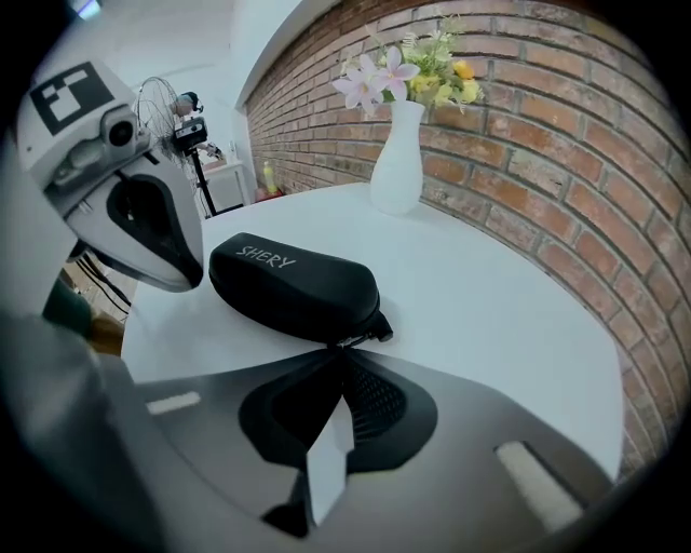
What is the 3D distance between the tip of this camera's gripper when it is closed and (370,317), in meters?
0.03

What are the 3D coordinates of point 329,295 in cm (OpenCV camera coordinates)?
(-1.1, 1.7, 11.4)

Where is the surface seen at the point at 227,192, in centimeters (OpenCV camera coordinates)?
(-164.7, -108.2, 184.4)

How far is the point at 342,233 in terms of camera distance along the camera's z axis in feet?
0.82

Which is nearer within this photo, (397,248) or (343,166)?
(397,248)

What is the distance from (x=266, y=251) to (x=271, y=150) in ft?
4.90

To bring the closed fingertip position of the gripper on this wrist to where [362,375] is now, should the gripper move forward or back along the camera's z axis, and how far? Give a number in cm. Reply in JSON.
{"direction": "back", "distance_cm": 2.3}

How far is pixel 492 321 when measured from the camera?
137 mm

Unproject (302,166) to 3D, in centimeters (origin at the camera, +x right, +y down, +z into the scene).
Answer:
(-24.2, -58.1, 80.8)

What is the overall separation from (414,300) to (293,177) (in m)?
1.11

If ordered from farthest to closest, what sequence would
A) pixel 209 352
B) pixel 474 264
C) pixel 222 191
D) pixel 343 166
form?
pixel 222 191
pixel 343 166
pixel 474 264
pixel 209 352

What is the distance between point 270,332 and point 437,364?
0.468 ft

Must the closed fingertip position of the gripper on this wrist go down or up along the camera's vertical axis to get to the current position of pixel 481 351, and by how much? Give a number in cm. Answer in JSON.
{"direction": "down", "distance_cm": 2.1}

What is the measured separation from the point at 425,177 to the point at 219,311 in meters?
0.47

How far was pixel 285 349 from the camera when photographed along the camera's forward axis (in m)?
0.12

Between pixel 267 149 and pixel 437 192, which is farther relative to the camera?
pixel 267 149

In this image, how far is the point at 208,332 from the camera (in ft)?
0.40

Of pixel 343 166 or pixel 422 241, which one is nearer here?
pixel 422 241

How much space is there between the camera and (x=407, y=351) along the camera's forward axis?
4.76 inches

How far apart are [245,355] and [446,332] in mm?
176

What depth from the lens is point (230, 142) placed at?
1.50 m

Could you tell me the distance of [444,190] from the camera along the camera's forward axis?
32.5cm

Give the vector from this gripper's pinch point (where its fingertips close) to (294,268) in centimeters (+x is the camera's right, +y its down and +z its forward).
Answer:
(-3.3, -5.5, 1.7)

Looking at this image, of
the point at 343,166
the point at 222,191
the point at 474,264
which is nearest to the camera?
the point at 474,264

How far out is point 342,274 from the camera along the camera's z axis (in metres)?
0.12

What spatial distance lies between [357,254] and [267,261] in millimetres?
123

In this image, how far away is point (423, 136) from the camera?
30.1 cm
